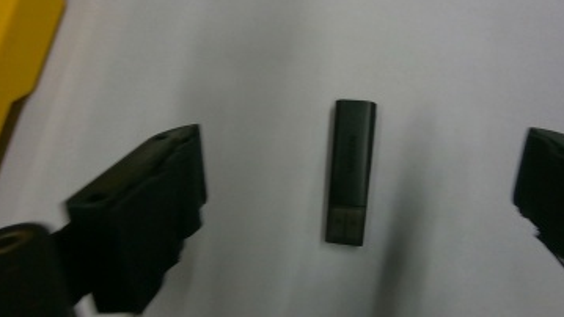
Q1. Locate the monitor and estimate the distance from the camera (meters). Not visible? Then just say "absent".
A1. absent

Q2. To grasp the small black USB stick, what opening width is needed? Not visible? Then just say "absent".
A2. 0.017 m.

